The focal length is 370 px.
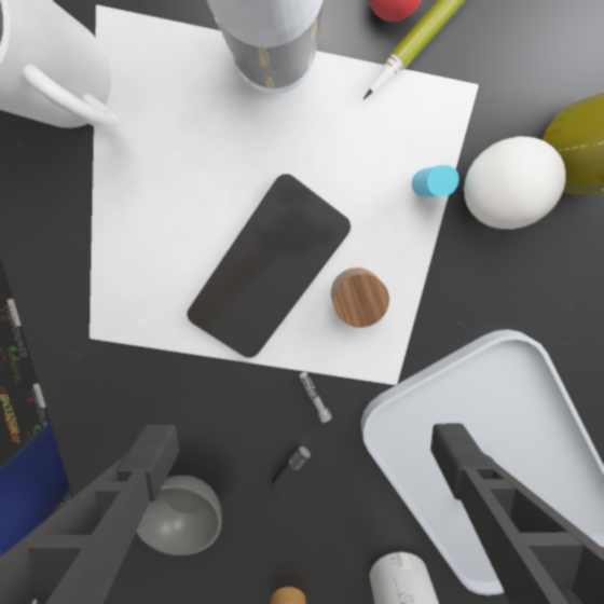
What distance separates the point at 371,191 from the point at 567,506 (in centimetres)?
40.8

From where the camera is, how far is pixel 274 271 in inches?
12.73

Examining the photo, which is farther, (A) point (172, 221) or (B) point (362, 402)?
(B) point (362, 402)

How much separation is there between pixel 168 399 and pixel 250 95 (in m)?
0.286

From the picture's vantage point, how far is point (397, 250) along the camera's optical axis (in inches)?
12.93

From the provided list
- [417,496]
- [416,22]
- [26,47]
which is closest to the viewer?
[26,47]

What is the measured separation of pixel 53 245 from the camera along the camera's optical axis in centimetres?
32.3

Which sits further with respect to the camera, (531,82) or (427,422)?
(427,422)

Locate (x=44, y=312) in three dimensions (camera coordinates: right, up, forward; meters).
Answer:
(-0.237, -0.009, 0.339)

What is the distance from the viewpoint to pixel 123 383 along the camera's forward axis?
1.183ft

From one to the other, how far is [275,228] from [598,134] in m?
0.235

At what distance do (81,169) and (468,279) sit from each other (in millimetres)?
349

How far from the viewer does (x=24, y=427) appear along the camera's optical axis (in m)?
1.378

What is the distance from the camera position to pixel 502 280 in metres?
0.339

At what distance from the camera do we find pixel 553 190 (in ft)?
0.838

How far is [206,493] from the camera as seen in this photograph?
35.9cm

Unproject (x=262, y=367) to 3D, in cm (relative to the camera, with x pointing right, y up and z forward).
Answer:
(-3.8, -6.3, 35.8)
